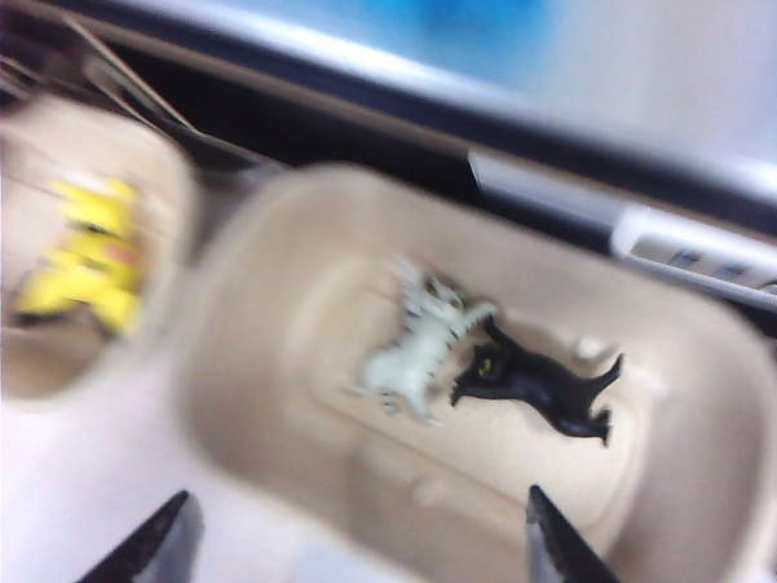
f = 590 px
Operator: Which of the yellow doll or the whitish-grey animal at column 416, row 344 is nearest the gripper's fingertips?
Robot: whitish-grey animal
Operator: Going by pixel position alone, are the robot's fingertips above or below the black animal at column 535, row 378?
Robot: below
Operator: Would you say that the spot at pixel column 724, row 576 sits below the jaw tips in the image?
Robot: yes
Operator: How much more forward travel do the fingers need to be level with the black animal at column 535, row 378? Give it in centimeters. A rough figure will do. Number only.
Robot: 10
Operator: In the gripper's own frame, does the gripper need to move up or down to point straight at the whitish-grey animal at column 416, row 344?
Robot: down
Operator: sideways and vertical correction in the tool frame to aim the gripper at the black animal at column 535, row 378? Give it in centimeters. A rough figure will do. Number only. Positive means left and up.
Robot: (-5, -6)
